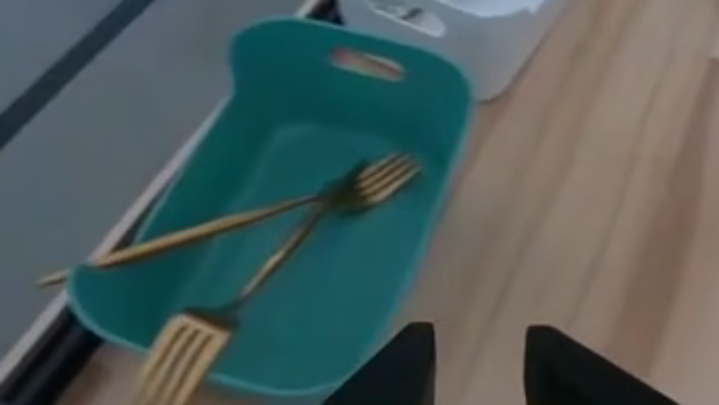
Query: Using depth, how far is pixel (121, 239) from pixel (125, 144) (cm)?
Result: 120.0 cm
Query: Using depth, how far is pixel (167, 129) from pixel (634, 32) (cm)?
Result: 123.3 cm
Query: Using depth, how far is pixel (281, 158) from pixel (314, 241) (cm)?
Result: 6.4 cm
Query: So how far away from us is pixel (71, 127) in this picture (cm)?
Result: 156.5 cm
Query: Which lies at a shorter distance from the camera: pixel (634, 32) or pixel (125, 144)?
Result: pixel (634, 32)
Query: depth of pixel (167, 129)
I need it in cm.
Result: 154.5 cm
